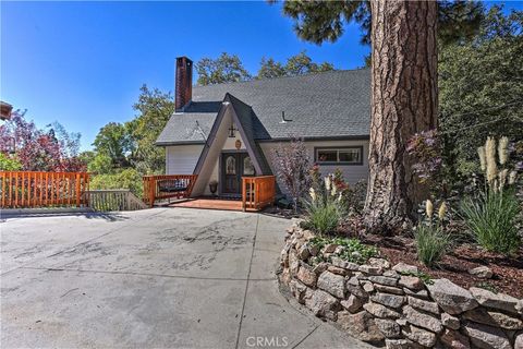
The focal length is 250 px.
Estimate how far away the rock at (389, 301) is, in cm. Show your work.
Endpoints: (370, 297), (404, 303)
Real size ~ 31.1 cm
Apparent size = sqrt((404 - 370)**2 + (303 - 297)**2) = 35 px
Distance from the camera = focal length * real size / apparent size = 250 * 31.1 / 35 = 222.1 cm
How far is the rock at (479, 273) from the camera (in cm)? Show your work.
Endpoints: (468, 270), (493, 273)
Real size ~ 22.3 cm
Apparent size = sqrt((493 - 468)**2 + (273 - 270)**2) = 25 px
Distance from the camera = focal length * real size / apparent size = 250 * 22.3 / 25 = 223.0 cm
